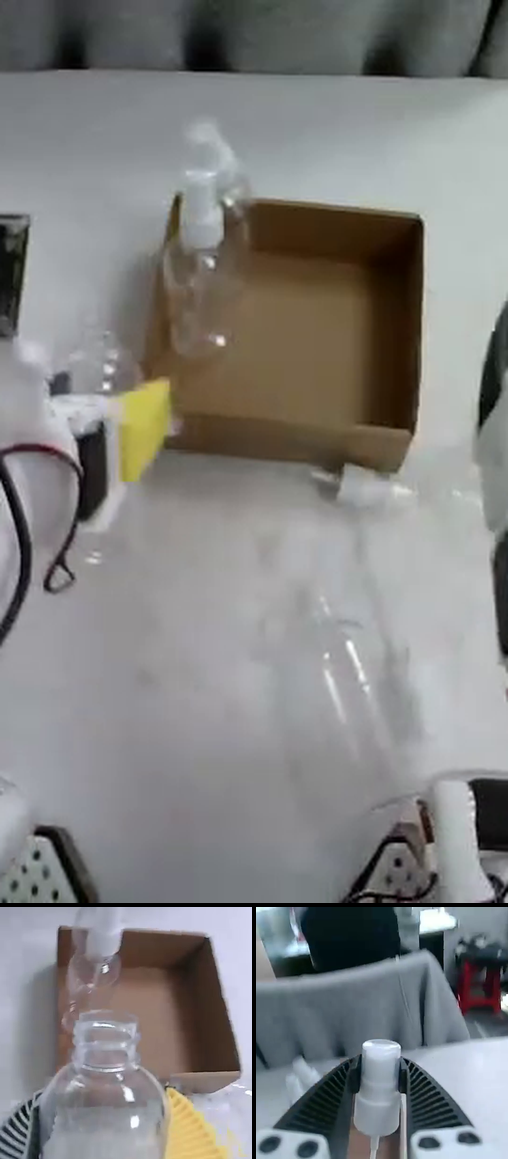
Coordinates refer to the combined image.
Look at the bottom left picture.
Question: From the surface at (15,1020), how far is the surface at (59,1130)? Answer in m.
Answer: Approximately 0.227m.

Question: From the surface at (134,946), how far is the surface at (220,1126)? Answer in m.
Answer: Approximately 0.197m.

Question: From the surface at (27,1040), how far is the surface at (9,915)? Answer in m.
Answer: Approximately 0.163m.

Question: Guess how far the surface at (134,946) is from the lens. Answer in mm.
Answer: Approximately 345mm.

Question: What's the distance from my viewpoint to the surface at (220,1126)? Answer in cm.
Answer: Approximately 30.2cm.

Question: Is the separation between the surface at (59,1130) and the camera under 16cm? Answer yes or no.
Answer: Yes.

